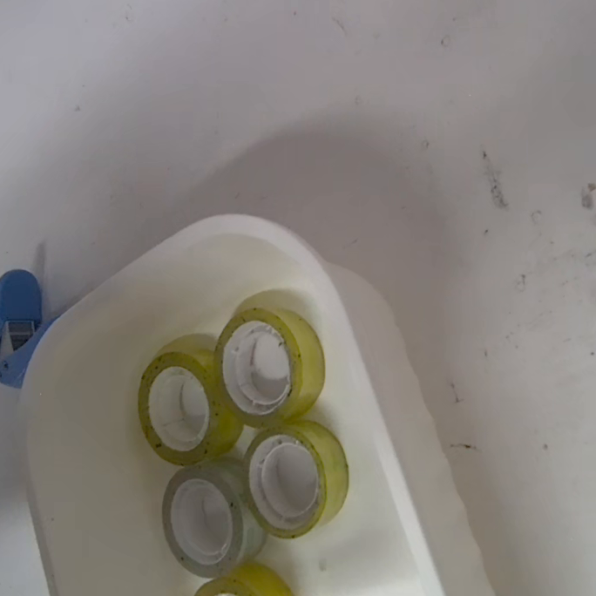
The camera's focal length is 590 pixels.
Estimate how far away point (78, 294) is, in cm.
31.8
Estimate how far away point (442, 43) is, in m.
0.219
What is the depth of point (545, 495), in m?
0.206
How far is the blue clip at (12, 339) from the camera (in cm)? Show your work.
Actual size ≈ 5.9 cm
Edges: (2, 382), (29, 272)
Apparent size = sqrt((29 - 2)^2 + (382 - 272)^2) = 113 px
Distance from the camera = focal length * actual size / apparent size = 590 * 5.9 / 113 = 30.8 cm
